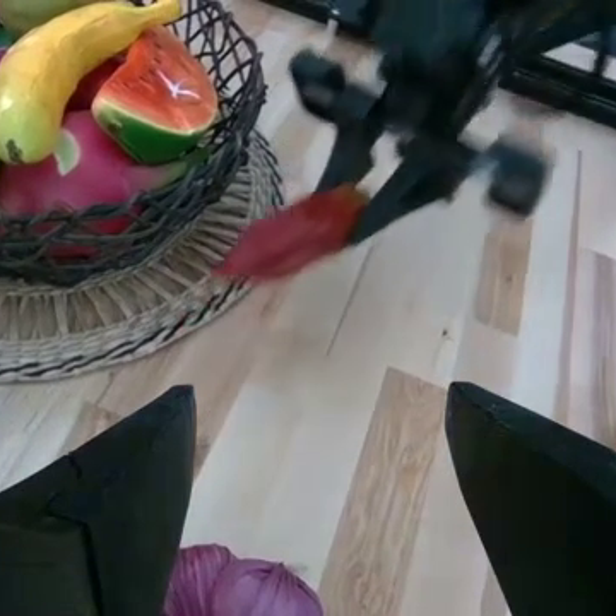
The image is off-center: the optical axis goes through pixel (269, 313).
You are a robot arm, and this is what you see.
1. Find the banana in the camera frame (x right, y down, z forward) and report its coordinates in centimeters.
(-11.9, -15.1, 31.5)
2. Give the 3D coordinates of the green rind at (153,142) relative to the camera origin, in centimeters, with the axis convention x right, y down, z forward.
(-7.2, -10.5, 33.9)
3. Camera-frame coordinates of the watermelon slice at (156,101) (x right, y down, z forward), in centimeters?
(-7.0, -13.1, 34.1)
